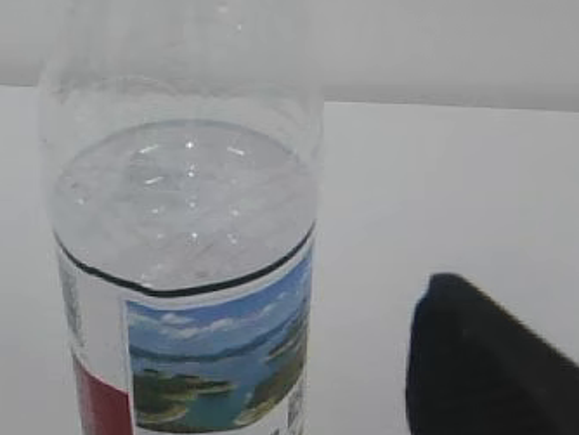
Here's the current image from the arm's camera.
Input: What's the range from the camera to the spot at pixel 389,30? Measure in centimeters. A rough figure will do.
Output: approximately 46 cm
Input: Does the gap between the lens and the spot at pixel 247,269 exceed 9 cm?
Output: yep
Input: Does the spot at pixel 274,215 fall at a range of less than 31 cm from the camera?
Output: yep
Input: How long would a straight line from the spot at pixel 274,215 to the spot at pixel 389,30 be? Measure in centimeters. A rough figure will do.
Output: approximately 30 cm
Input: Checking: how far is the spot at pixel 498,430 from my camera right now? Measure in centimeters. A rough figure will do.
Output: approximately 10 cm
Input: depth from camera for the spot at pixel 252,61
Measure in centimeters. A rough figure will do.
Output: approximately 47 cm
